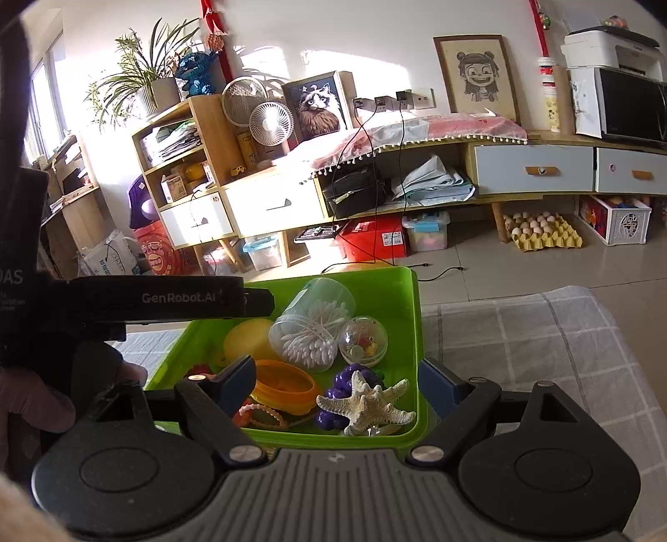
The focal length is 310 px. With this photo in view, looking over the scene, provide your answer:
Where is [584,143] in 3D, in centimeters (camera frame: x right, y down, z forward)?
(85.0, -50.3, 71.9)

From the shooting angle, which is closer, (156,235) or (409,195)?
(409,195)

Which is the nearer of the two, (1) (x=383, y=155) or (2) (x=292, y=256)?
(1) (x=383, y=155)

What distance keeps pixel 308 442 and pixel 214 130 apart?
124.6 centimetres

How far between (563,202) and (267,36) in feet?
4.890

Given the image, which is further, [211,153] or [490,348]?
[211,153]

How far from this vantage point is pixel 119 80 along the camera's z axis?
0.881 metres

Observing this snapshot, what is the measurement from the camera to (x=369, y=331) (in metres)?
0.286

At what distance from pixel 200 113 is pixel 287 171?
1.452ft

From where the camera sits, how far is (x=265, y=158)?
125.0 cm

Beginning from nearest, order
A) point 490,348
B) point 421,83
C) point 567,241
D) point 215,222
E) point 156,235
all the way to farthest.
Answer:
point 490,348, point 567,241, point 421,83, point 215,222, point 156,235

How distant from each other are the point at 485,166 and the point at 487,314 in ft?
2.493

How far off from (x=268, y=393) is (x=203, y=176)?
51.51 inches

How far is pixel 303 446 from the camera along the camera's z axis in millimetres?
184

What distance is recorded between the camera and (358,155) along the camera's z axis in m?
0.948

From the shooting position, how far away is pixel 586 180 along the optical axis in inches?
30.75

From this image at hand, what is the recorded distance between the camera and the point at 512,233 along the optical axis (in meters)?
1.022

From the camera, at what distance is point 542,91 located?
2.806 ft

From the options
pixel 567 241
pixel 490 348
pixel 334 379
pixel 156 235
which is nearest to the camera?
pixel 334 379

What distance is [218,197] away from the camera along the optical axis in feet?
3.761

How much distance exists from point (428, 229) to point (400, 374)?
0.882 m

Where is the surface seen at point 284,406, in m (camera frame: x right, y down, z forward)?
(-0.043, 0.096, 0.242)

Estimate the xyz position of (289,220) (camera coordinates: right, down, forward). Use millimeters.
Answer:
(-178, -264, 1151)
